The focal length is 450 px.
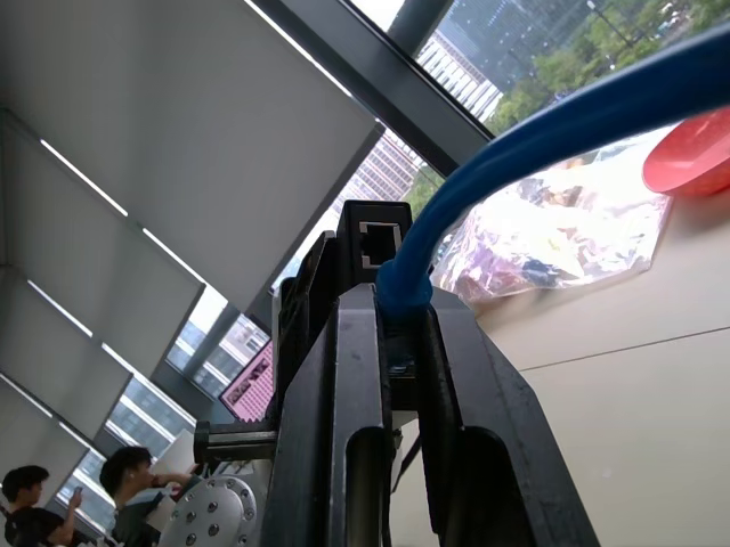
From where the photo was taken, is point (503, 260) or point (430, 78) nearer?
point (503, 260)

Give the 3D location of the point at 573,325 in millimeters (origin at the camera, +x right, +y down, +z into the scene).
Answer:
(203, 49, 424)

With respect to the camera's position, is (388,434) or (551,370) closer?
(388,434)

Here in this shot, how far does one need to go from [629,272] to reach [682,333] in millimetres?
118

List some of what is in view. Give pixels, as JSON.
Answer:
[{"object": "blue Ethernet cable", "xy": [549, 127]}]

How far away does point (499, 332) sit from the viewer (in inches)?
21.30

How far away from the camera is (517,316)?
1.731 ft

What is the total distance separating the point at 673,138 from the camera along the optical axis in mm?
457

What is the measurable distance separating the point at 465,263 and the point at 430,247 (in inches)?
22.51

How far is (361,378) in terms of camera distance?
2.61 inches

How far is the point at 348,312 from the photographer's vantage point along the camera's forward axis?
0.263 ft

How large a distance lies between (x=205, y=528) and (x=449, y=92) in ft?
4.668

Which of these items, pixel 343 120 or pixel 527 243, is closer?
pixel 527 243

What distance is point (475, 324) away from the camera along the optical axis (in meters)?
0.075

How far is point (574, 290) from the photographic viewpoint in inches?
18.21

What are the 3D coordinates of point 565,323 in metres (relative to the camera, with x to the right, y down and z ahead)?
(0.201, 0.049, 0.438)

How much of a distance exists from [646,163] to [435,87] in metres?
1.065

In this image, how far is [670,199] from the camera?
42.2cm
